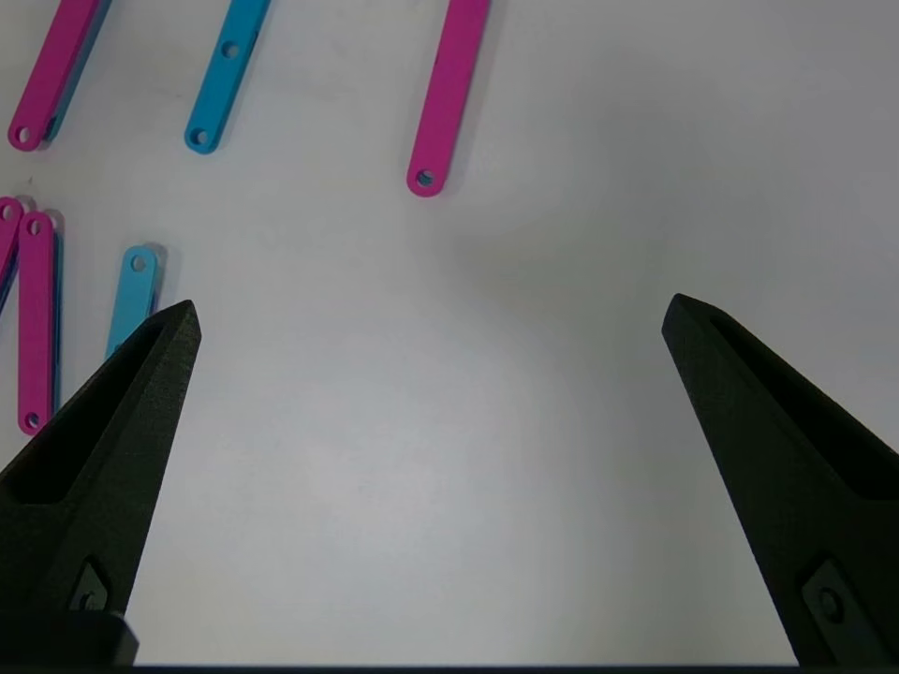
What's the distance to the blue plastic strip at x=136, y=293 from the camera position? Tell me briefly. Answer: Approximately 0.339 metres.
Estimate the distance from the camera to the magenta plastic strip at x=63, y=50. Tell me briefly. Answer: Roughly 0.343 metres.
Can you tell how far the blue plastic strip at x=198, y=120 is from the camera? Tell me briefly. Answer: It's 0.334 metres away.
